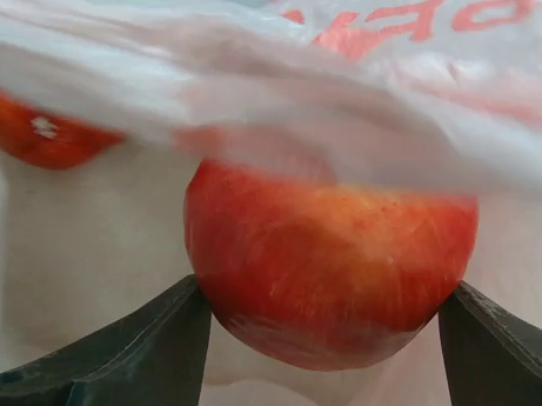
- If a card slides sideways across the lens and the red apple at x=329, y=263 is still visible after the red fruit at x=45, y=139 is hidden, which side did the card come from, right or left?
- Left
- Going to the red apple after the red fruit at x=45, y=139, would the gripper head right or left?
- Right
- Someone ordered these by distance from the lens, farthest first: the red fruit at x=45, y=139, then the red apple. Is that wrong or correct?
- Correct
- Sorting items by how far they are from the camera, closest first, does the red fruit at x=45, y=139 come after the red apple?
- Yes
